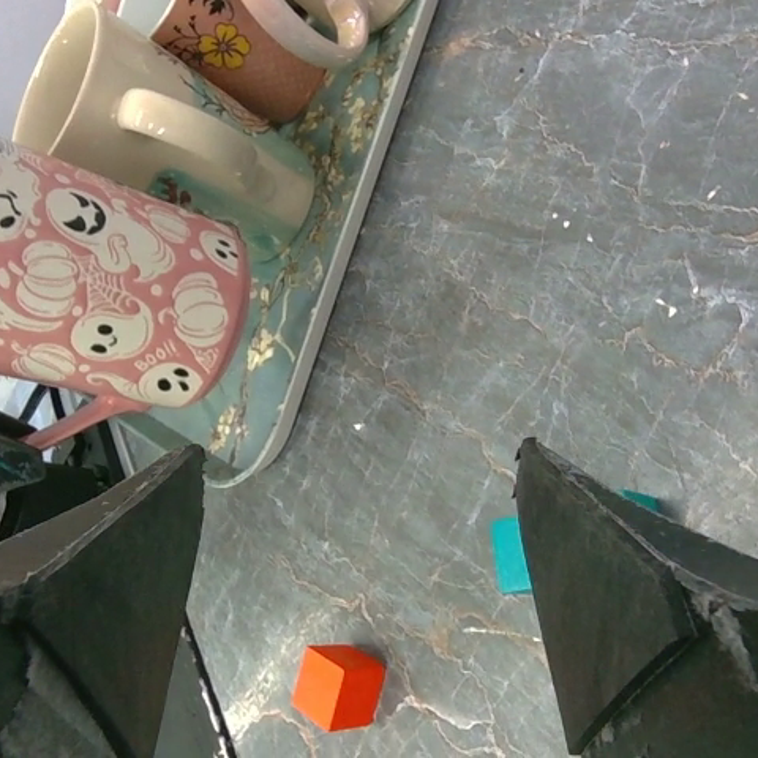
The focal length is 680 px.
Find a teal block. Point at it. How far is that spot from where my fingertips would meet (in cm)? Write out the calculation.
Where the fingertips would meet: pixel (358, 458), depth ≈ 15.0 cm
Teal block: pixel (510, 577), depth ≈ 22.8 cm
Ahead = object depth - fingertip depth = 22.8 - 15.0 = 7.8 cm
Right of the fingertips ≈ 5.0 cm
Down from the fingertips ≈ 4.9 cm
Total distance = sqrt(ahead^2 + right^2 + down^2) = sqrt(7.8^2 + 5.0^2 + 4.9^2) = 10.5 cm
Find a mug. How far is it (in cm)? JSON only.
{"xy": [78, 283], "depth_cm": 23.7}
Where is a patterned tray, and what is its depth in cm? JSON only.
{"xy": [242, 422], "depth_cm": 39.1}
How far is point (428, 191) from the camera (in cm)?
33.6
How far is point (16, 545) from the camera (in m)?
0.09
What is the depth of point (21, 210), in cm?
22.5
